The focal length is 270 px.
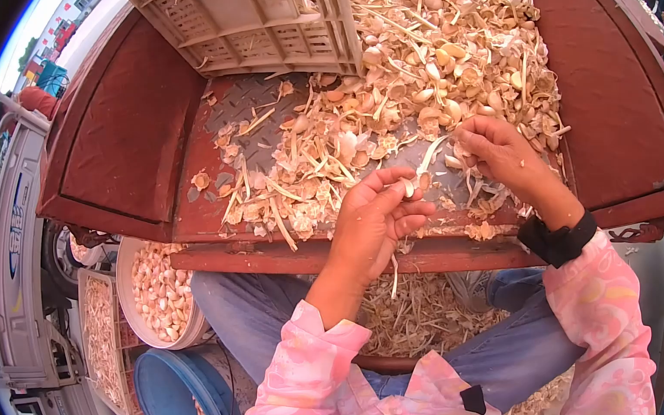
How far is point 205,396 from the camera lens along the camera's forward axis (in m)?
0.369

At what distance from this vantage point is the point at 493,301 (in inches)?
19.19

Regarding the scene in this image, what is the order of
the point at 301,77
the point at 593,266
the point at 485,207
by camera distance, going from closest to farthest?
the point at 593,266, the point at 485,207, the point at 301,77

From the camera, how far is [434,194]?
31.2cm

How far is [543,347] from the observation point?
0.209 m

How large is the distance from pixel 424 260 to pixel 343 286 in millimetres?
131

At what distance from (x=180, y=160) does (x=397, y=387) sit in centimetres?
48.5

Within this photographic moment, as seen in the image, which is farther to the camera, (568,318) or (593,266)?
(568,318)

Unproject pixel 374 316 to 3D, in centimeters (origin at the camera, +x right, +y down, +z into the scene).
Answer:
(10.5, 28.0, 63.5)

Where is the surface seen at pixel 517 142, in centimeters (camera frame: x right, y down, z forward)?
(17.4, -6.8, 20.4)

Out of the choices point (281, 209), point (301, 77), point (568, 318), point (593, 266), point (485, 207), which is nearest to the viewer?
point (593, 266)

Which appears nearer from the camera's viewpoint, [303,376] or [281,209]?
[303,376]

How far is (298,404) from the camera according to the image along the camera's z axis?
8.45 inches

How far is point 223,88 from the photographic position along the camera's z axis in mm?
425

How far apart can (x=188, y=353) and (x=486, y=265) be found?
59.6cm

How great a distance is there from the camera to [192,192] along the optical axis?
0.374 m

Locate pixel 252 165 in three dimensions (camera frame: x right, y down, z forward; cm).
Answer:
(-11.5, -6.2, 37.1)

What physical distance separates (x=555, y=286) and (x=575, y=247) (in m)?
0.055

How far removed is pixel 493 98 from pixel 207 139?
43.4 cm

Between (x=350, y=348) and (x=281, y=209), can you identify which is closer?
(x=350, y=348)

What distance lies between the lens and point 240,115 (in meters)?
0.398

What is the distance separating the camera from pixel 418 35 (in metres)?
0.301

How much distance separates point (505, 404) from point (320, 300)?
1.033 feet
